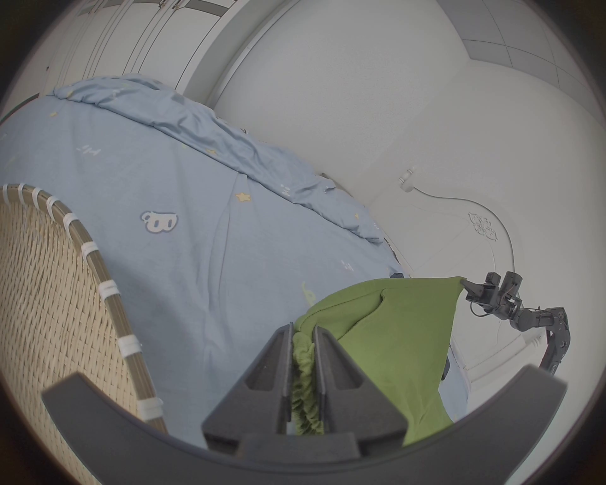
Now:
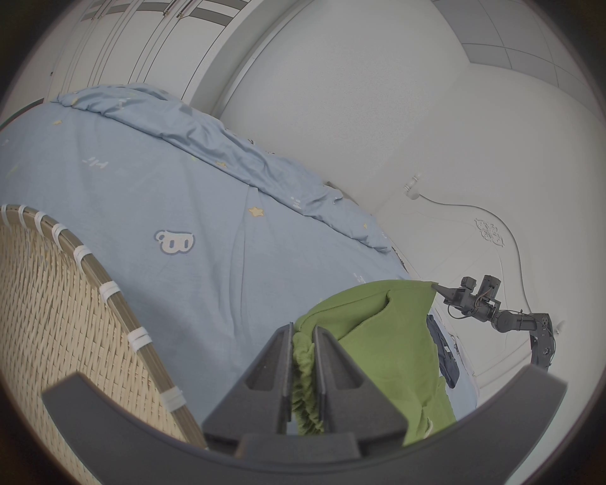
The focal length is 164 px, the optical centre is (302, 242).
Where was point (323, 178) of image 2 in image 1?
[316, 168]
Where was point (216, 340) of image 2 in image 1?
[192, 313]
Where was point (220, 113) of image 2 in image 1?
[214, 104]
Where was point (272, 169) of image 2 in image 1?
[261, 157]
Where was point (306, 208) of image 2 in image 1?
[295, 196]
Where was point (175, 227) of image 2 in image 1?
[161, 208]
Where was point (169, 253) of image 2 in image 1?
[154, 231]
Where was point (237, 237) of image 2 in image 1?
[221, 219]
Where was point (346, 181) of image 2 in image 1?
[341, 172]
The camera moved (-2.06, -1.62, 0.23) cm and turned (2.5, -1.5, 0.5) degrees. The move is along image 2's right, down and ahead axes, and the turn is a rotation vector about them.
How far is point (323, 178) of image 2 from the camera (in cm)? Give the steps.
Same point in image 1: (316, 168)
Lens distortion: small
Corrected for the turn = (316, 168) rotated by (-2.5, 1.5, -0.5) degrees = (319, 176)
Shift in x = 319 - 323 = -4 px, too small to triangulate
Depth: about 153.3 cm
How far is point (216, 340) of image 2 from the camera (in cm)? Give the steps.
Same point in image 1: (192, 313)
Lens distortion: too large to triangulate
Depth: about 12.5 cm
